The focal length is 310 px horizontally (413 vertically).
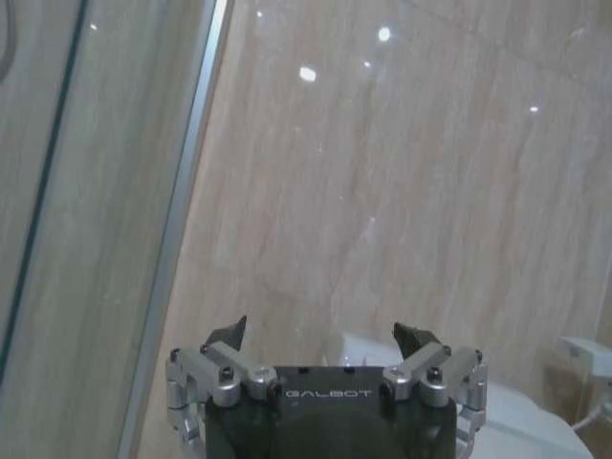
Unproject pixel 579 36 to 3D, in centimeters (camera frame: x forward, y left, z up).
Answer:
(79.2, -69.0, 37.6)

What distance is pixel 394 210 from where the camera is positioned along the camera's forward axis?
28.80 inches

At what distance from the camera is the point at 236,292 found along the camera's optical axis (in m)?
0.67

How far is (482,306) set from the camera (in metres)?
0.74

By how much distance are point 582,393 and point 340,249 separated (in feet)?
2.14

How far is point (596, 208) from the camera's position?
76.3cm

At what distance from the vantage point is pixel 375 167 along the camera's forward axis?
0.73 meters

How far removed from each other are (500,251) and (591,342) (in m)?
0.25

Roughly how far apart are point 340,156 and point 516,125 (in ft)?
1.49

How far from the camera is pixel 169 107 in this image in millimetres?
627

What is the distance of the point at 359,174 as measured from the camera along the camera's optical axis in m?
0.73

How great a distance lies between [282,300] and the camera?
684 mm

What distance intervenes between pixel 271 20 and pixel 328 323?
0.55 metres

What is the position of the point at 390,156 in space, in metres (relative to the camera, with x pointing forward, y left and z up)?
(0.737, -0.192, 0.135)

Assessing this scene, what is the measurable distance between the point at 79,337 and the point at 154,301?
0.13 metres

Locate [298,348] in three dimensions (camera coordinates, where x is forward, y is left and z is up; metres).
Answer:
(0.681, 0.024, -0.191)

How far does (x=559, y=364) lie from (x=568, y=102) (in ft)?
1.62

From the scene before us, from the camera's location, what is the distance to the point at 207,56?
0.65 meters
